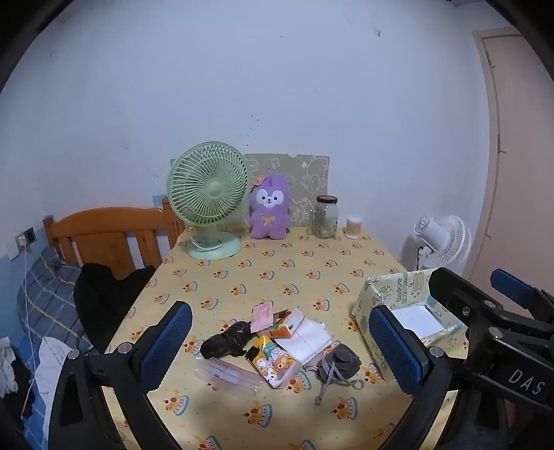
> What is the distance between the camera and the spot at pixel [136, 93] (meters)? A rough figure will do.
0.54 meters.
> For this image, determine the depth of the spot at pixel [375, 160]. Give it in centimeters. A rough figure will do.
75 centimeters.
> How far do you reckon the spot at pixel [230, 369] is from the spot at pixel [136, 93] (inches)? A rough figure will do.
38 inches.
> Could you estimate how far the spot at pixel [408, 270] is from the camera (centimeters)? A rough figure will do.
99 centimeters.
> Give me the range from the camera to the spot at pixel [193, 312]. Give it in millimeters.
393 millimeters.
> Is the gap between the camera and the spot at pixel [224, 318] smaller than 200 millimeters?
No.
